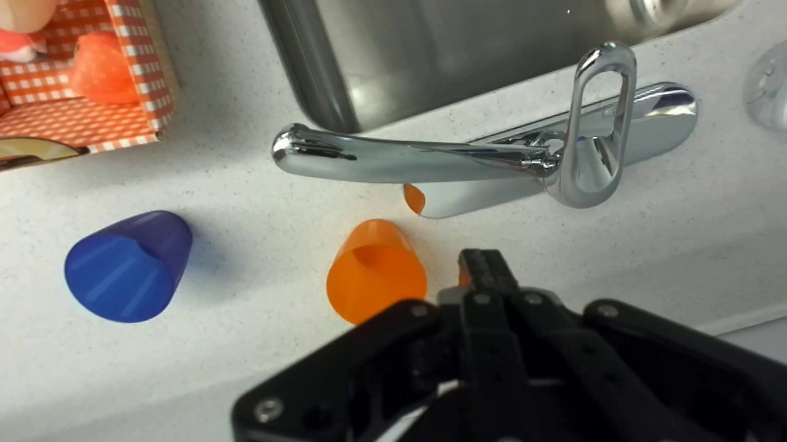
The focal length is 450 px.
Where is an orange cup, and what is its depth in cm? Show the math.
Pixel: (375, 276)
Opposite edges: (325, 286), (415, 252)
Size in the image = sqrt((415 - 325)^2 + (286 - 252)^2) = 96 px
Real size: about 7.7 cm
Distance = focal length * real size / size in the image = 450 * 7.7 / 96 = 36.1 cm
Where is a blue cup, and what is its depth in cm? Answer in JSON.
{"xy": [122, 276], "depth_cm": 33.5}
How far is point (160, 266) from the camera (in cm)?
33.8
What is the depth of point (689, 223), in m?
0.433
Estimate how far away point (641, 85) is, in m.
0.377
